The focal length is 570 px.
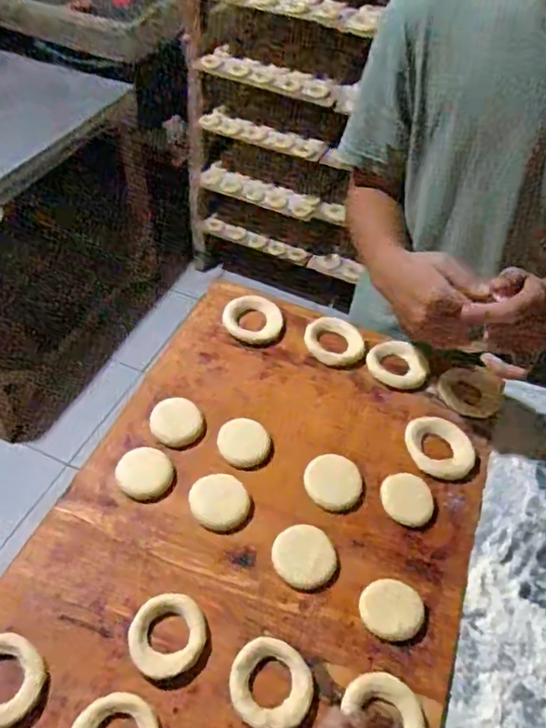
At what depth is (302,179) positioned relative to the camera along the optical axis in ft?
6.043

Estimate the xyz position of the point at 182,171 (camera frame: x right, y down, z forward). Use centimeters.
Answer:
(-32.6, -69.2, 204.6)

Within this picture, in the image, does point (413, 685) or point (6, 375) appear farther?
point (6, 375)

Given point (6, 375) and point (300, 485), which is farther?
point (6, 375)

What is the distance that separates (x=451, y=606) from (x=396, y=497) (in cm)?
12.1

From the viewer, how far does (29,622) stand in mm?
533

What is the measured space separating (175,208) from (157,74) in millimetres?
443

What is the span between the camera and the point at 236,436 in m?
0.662

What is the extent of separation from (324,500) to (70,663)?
0.291 metres

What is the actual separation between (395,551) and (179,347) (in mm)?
369

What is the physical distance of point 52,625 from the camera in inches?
20.99

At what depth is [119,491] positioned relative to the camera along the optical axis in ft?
2.032

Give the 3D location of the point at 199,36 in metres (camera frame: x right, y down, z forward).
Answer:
(-0.223, -0.996, 1.735)

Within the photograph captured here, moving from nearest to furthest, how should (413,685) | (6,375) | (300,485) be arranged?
(413,685), (300,485), (6,375)

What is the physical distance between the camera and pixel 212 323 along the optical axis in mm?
787

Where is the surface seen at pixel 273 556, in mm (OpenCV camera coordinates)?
(0, 197, 583)

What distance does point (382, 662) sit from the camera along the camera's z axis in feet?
1.716

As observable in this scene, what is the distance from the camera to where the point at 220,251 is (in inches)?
86.02

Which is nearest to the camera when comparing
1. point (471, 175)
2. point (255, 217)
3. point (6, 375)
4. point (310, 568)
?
point (310, 568)

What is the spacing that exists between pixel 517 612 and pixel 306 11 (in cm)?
156.5

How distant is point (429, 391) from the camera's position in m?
0.748

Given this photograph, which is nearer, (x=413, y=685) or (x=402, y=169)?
(x=413, y=685)

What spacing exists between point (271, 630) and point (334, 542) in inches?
4.35
